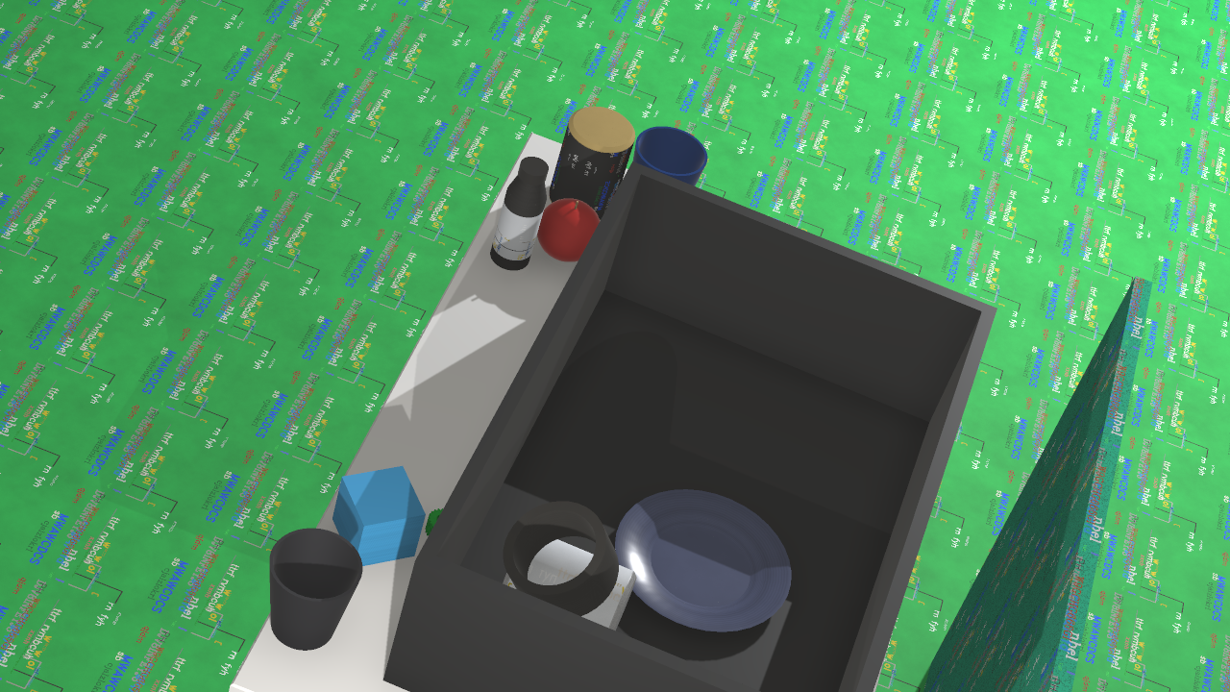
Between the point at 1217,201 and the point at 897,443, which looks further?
the point at 1217,201

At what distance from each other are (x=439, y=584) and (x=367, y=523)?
6.84 inches

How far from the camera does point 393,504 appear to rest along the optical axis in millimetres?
2218

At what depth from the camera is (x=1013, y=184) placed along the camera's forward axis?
3.87 m

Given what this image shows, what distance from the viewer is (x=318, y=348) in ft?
10.70

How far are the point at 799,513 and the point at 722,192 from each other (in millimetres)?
1341

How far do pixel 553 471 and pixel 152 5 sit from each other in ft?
5.26

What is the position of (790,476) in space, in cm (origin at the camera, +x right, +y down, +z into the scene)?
(17.8, 13.2, 244.1)

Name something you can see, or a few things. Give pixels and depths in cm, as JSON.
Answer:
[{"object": "can", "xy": [593, 158], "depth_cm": 257.6}, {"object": "cup", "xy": [310, 585], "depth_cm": 217.9}]

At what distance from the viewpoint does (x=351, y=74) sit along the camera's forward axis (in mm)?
3681

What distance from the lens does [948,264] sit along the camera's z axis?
369.1 cm

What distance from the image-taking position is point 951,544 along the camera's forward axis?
3.28 m

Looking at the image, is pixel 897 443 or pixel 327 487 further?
pixel 327 487

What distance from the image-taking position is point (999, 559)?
2844 mm

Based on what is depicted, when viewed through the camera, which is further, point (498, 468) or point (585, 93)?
point (585, 93)

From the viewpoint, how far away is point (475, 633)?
2.07 metres

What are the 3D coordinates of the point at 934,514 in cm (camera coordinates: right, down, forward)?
(43.9, 23.2, 330.9)

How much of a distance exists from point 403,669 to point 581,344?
495 millimetres
